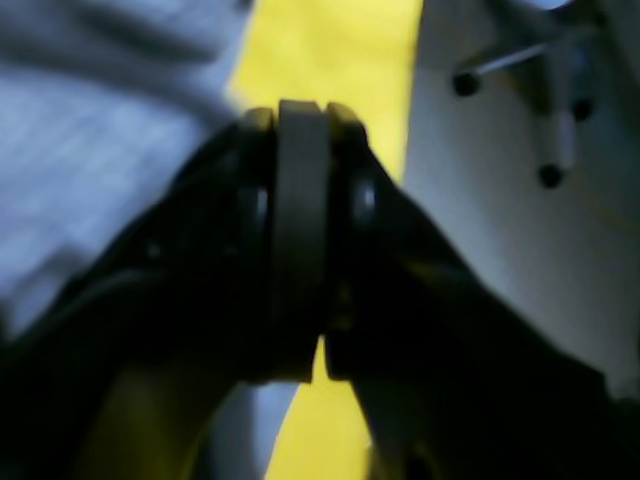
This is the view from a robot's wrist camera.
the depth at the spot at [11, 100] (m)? 0.136 meters
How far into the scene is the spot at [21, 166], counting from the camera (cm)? 13.6 centimeters
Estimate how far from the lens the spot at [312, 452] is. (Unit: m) 0.181 meters
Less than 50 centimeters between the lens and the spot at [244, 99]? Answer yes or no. yes
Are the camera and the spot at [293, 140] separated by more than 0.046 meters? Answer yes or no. yes
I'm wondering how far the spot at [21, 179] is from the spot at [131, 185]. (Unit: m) 0.025 meters
